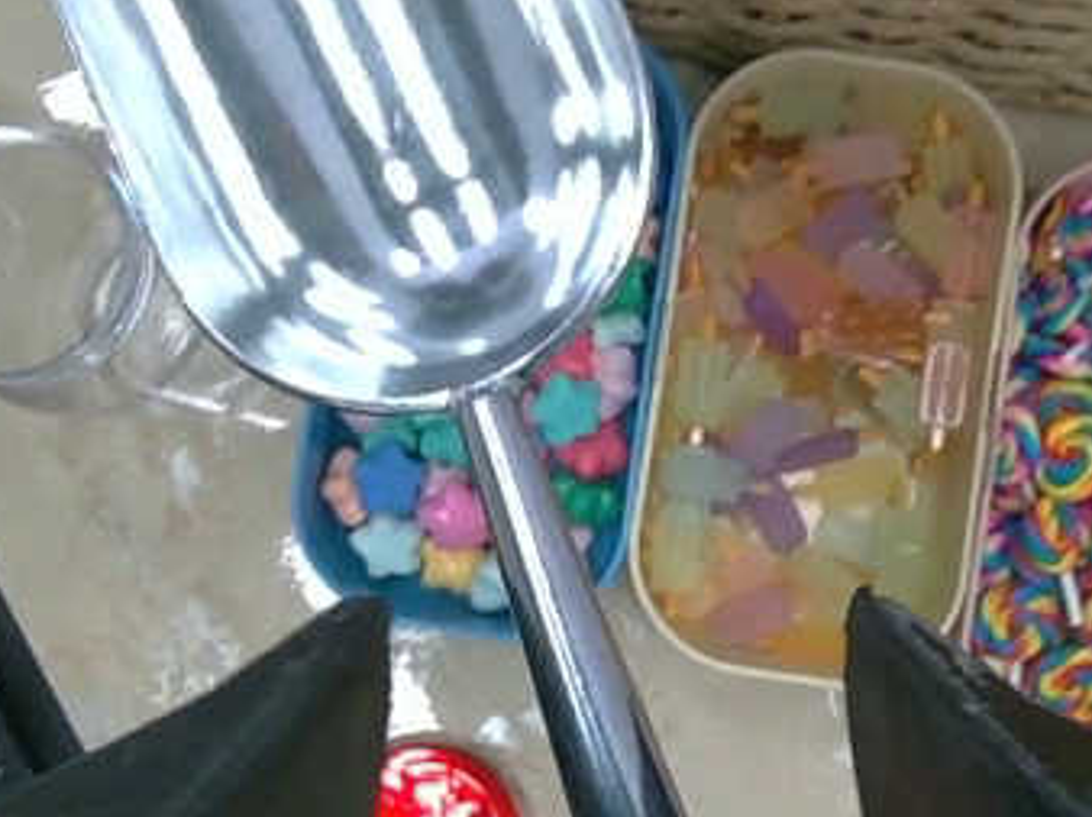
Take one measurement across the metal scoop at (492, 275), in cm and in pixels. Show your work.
Actual size ≈ 4.5 cm
Edges: (257, 374), (645, 212)
Apparent size = √((645 − 257)² + (374 − 212)²) = 420 px
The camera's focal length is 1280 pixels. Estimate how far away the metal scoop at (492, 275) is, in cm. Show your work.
Depth = focal length × actual size ÷ apparent size = 1280 × 4.5 ÷ 420 = 13.7 cm
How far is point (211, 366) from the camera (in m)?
0.422
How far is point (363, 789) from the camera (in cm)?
12.9
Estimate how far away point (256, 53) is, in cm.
14.4
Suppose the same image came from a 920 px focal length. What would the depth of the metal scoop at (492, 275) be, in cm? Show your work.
Depth = focal length × actual size ÷ apparent size = 920 × 4.5 ÷ 420 = 9.9 cm
